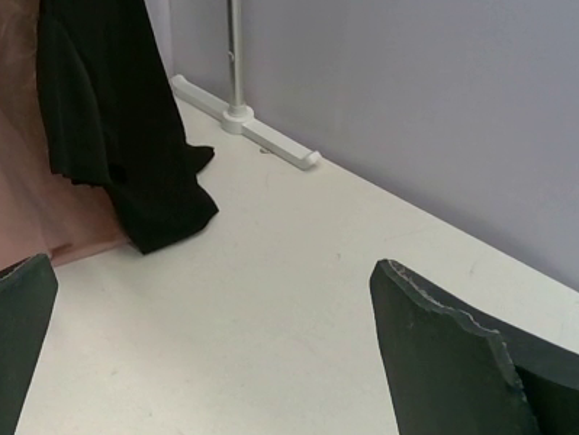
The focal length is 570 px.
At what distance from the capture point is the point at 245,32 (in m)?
0.951

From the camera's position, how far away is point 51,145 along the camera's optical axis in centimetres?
52.0

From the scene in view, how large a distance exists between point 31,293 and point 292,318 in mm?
564

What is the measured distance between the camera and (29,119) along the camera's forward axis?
2.211 ft

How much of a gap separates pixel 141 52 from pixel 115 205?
192 millimetres

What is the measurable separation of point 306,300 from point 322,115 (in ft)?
1.145

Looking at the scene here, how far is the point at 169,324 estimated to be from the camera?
66.0cm

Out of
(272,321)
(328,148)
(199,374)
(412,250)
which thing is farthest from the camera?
(328,148)

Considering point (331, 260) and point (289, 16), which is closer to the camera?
point (331, 260)

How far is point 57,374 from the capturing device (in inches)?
23.33

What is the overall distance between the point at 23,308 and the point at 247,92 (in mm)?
921

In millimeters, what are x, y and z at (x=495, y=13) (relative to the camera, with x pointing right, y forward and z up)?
(237, 675, 236)

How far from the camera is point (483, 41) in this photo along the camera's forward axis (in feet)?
2.296

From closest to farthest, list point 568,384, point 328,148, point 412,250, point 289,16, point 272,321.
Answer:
point 568,384 → point 272,321 → point 412,250 → point 289,16 → point 328,148

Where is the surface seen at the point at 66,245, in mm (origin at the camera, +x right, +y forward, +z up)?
(-294, 724, -37)

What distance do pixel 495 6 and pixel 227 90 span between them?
0.506 m

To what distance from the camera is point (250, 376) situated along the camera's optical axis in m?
0.616

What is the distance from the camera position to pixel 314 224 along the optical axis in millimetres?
818

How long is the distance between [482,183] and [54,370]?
1.931ft

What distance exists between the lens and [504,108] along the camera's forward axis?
0.721 m

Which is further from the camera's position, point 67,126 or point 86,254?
point 86,254

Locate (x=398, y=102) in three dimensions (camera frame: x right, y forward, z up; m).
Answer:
(0.153, 0.819, 0.163)
